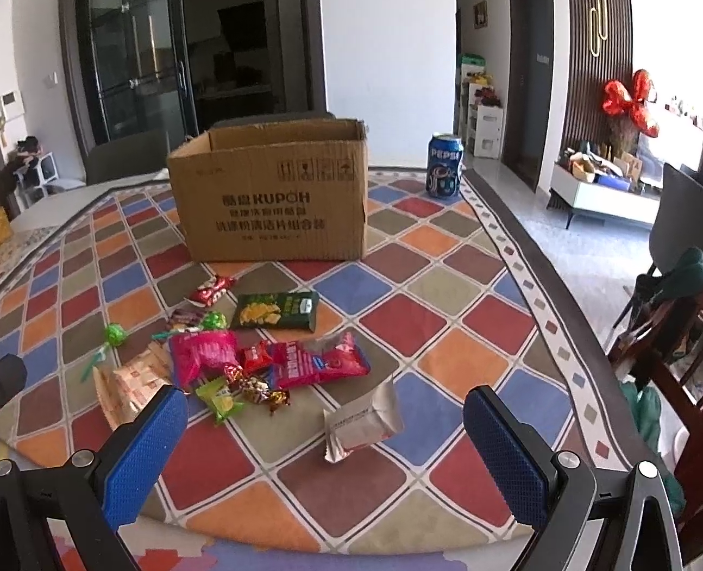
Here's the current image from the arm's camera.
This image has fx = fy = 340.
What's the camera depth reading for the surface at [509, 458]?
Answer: 7.4 cm.
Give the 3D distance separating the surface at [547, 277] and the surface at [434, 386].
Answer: 23.8 cm.
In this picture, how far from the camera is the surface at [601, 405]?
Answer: 22.9 cm.
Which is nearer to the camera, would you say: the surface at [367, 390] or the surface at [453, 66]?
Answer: The surface at [367, 390].
